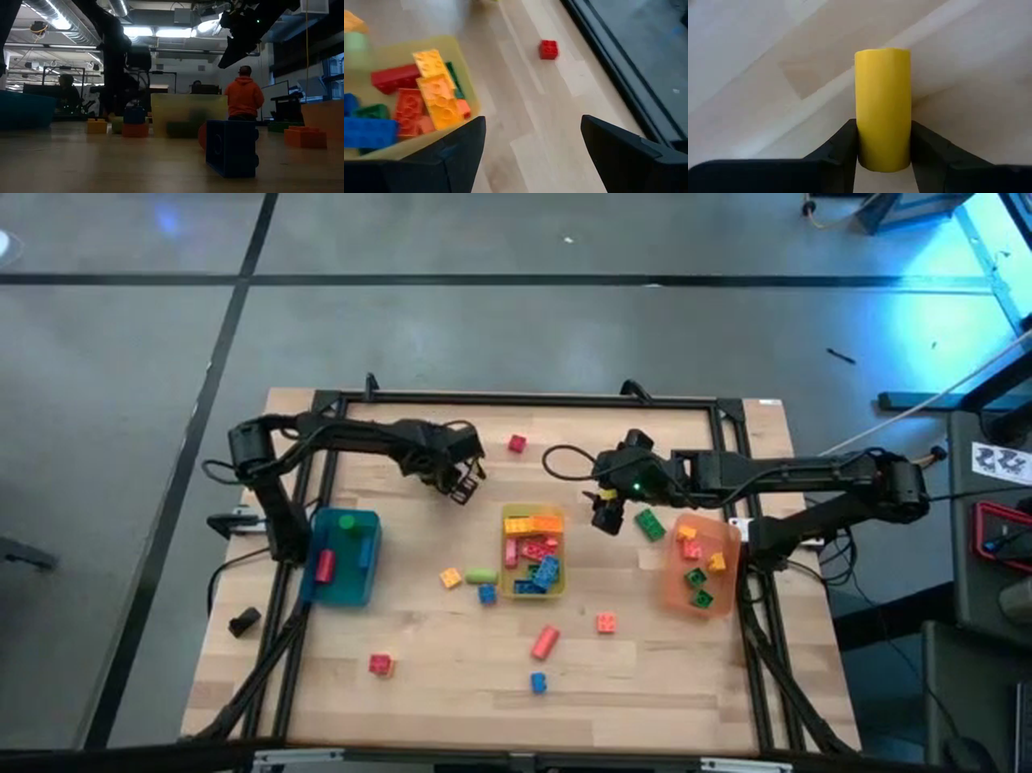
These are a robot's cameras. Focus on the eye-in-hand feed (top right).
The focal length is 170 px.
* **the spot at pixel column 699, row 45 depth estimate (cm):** 15
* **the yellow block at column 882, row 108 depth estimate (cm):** 8
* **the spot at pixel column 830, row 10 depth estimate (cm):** 12
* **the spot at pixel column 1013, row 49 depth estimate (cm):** 10
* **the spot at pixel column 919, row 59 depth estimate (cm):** 11
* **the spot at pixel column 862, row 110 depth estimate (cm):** 9
